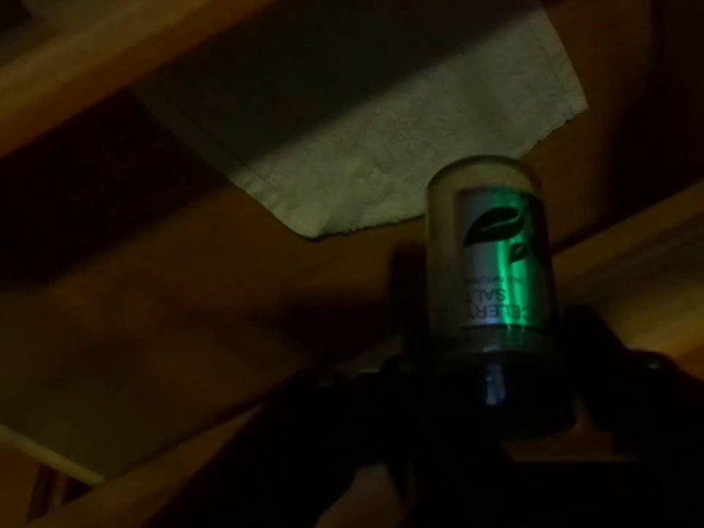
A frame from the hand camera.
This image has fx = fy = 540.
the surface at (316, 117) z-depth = 357 millimeters.
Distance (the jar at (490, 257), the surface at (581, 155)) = 316 millimeters.
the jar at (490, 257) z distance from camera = 151 millimeters.
